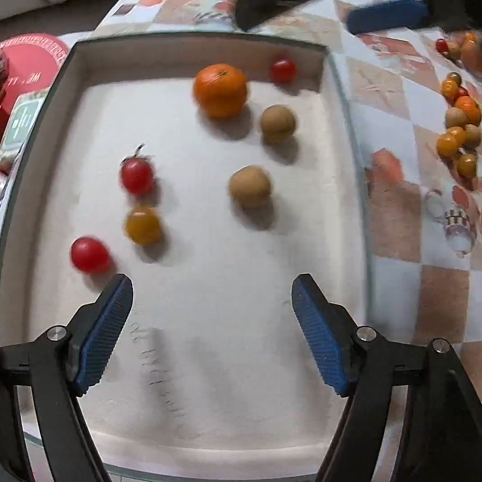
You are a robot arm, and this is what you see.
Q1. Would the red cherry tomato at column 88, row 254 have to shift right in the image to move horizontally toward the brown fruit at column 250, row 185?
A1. yes

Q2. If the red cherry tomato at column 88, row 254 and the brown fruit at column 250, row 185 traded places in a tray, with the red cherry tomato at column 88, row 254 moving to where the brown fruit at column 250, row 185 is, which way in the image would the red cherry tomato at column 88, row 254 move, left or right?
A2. right

